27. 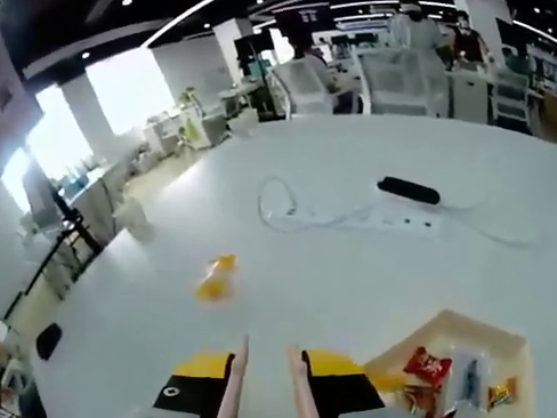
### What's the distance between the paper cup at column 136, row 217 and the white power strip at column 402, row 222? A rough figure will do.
About 56 centimetres

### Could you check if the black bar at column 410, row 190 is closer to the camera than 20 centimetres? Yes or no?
No

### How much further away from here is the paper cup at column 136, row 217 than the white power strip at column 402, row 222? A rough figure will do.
About 17 centimetres

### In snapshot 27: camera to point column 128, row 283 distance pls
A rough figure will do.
About 40 centimetres

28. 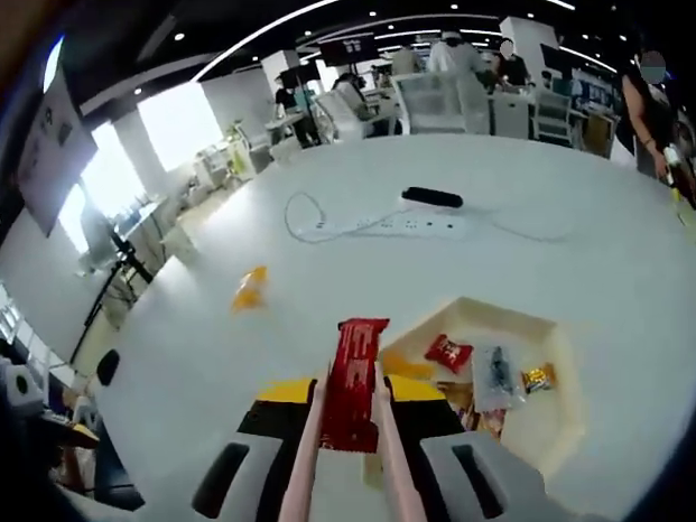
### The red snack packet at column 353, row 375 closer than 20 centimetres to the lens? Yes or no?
Yes

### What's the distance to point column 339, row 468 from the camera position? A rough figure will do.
About 16 centimetres

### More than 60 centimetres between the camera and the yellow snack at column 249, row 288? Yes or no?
No

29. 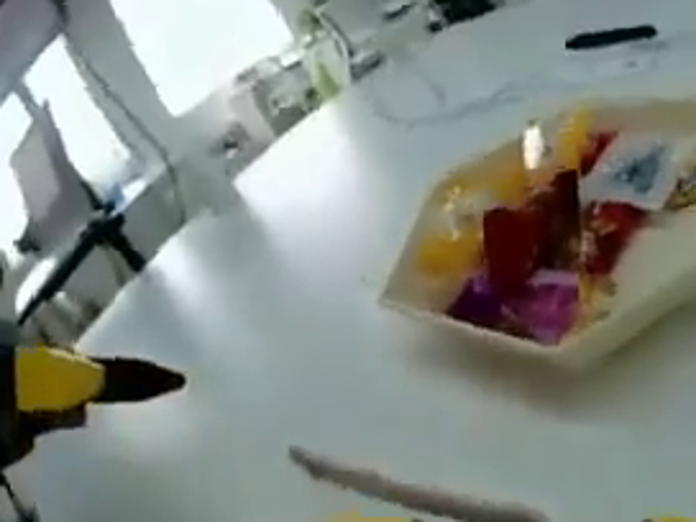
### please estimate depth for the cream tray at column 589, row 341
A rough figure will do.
About 18 centimetres

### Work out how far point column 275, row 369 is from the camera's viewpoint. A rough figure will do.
About 36 centimetres

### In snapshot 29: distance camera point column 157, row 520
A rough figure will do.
About 30 centimetres

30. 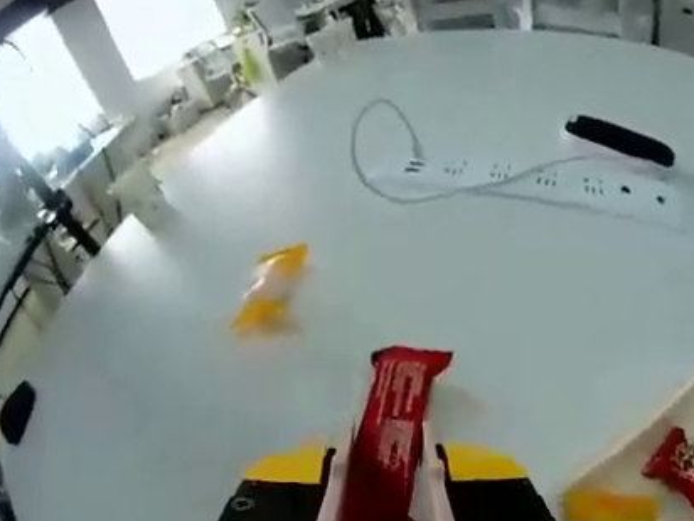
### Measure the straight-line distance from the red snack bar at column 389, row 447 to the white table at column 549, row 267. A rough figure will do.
About 17 centimetres

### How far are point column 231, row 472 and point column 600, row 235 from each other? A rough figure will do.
About 31 centimetres

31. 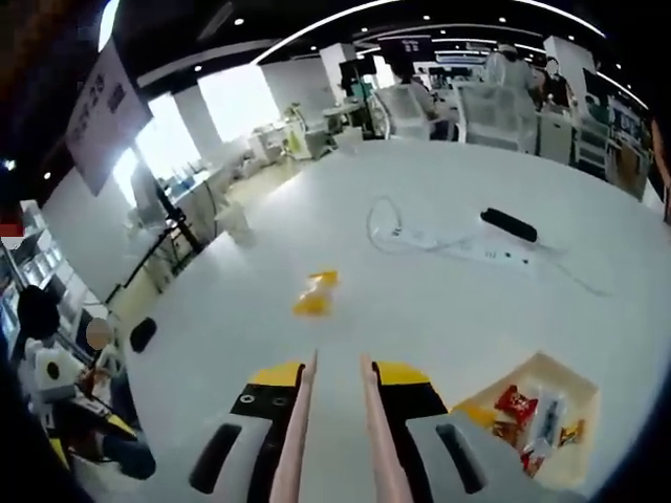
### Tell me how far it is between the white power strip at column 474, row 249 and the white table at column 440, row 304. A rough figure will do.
About 12 centimetres

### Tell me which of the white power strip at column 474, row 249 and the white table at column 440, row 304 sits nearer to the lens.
The white table

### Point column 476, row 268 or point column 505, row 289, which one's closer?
Point column 505, row 289

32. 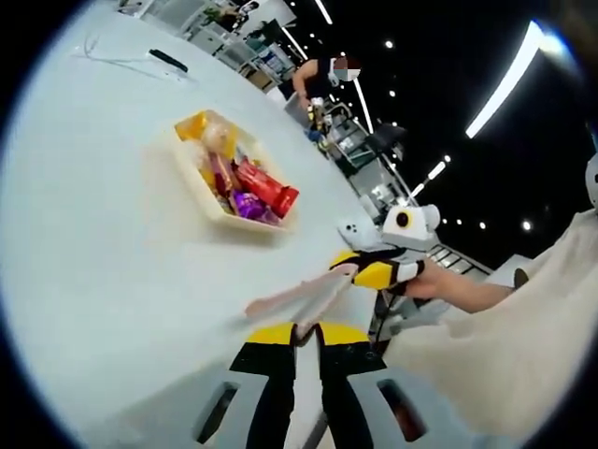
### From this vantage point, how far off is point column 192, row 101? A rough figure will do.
About 26 centimetres

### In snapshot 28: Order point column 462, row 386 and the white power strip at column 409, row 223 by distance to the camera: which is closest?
Point column 462, row 386

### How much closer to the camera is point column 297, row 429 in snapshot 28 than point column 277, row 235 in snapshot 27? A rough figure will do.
33 centimetres

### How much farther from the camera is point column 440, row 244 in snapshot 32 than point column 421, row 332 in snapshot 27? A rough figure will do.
490 centimetres

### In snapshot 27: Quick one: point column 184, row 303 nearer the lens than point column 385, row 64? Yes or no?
Yes

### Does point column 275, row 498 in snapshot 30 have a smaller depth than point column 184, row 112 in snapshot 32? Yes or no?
Yes

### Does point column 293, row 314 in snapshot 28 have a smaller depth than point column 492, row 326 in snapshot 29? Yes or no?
No

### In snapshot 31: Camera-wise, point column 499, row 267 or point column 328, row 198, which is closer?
Point column 499, row 267

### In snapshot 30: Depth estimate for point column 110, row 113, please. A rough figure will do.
About 330 centimetres

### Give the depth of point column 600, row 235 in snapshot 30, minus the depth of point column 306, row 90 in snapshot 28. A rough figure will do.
-288 centimetres

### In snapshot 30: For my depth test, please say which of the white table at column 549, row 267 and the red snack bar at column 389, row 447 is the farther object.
The white table

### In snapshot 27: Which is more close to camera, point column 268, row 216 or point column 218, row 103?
Point column 268, row 216

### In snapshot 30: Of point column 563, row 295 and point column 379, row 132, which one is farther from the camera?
Point column 379, row 132

